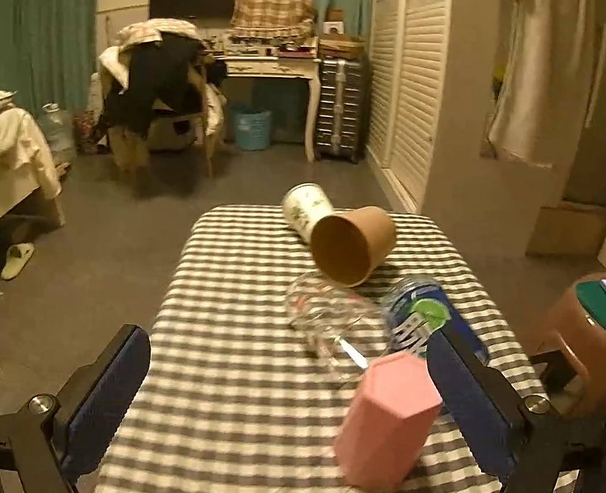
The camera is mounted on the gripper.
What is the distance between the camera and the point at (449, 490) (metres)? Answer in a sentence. The distance from the camera to the point at (449, 490) comes out to 0.21 metres.
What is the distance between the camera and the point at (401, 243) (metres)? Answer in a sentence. The distance from the camera to the point at (401, 243) comes out to 0.53 metres.
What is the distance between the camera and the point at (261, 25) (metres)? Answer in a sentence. The distance from the camera to the point at (261, 25) comes out to 2.16 metres.
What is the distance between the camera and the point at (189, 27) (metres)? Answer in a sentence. The distance from the camera to the point at (189, 27) comes out to 1.53 metres.
